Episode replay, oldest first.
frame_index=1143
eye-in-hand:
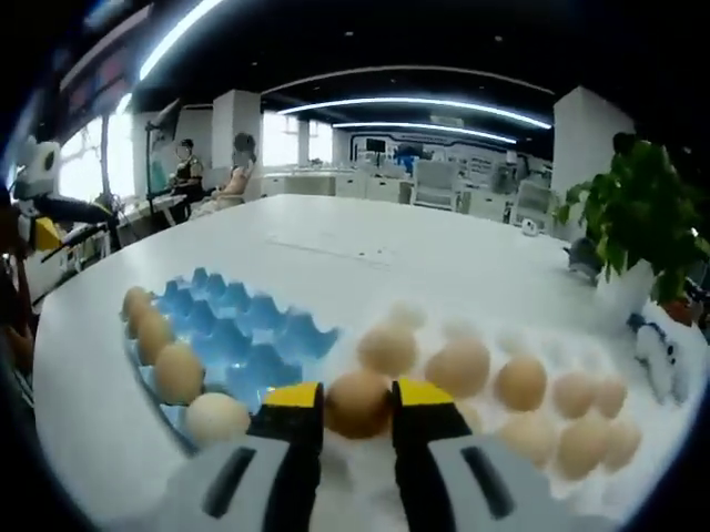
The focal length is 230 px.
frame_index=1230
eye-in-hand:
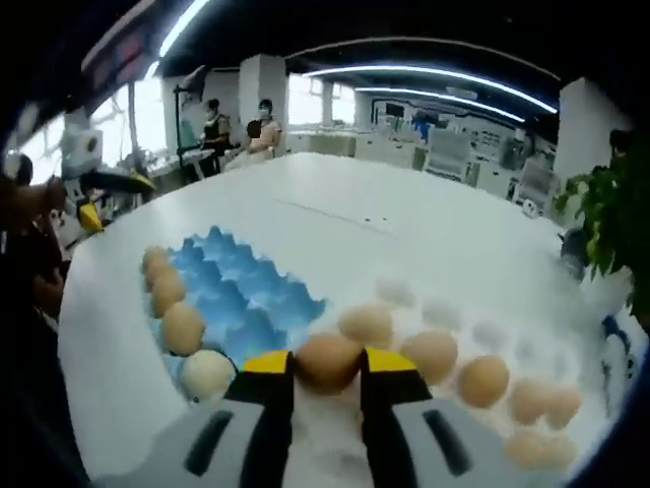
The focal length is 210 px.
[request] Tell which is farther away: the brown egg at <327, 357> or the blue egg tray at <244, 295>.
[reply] the blue egg tray
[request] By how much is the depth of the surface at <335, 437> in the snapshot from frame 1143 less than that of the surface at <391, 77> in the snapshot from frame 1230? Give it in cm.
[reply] 400.8 cm
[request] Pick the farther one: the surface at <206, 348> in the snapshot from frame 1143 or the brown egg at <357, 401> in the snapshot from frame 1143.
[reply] the surface at <206, 348> in the snapshot from frame 1143
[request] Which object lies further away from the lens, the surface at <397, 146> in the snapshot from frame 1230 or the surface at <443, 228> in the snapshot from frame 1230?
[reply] the surface at <397, 146> in the snapshot from frame 1230
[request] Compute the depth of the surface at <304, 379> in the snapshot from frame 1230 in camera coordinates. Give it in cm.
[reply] 9.8 cm
